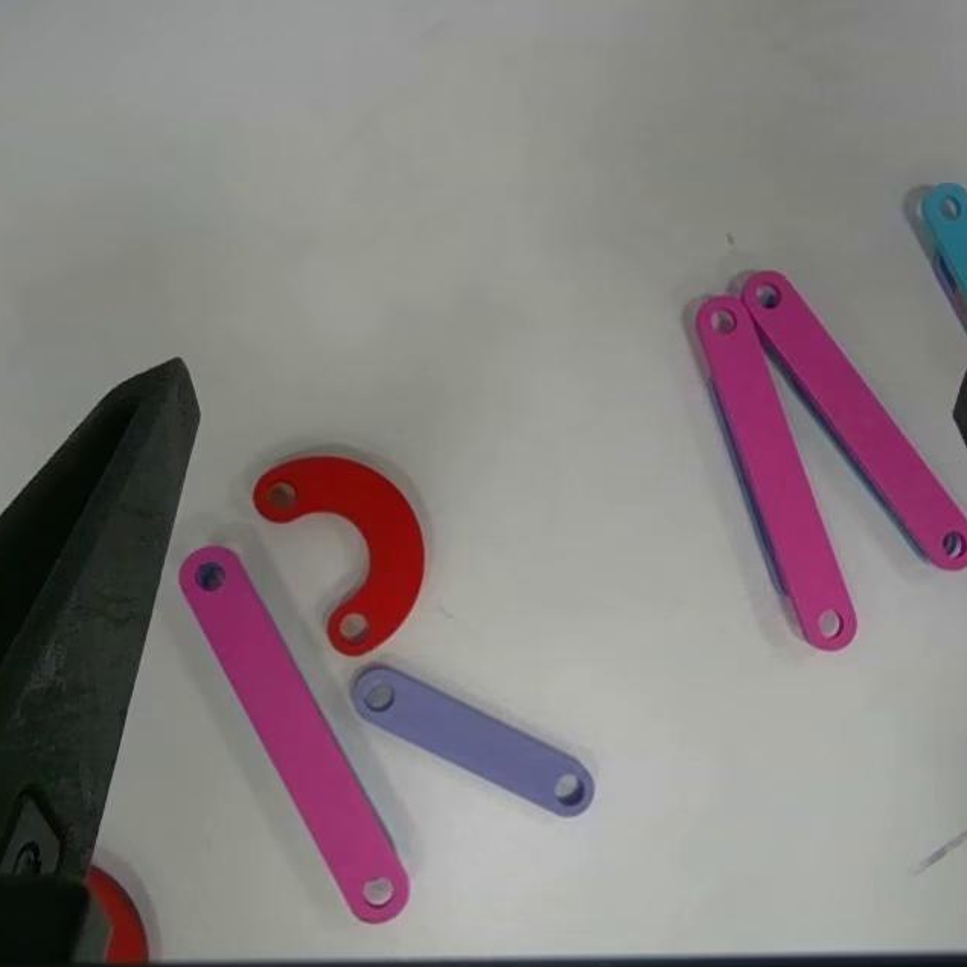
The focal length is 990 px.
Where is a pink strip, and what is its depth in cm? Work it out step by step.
Position in the image: (284, 714)
Endpoints: (198, 550), (392, 917)
Size in the image = sqrt((392 - 198)^2 + (917 - 550)^2) = 415 px
Real size ≈ 13.2 cm
Distance = focal length * real size / size in the image = 990 * 13.2 / 415 = 31.5 cm
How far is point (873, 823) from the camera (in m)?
0.35
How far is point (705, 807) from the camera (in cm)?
33.8
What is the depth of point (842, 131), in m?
0.38
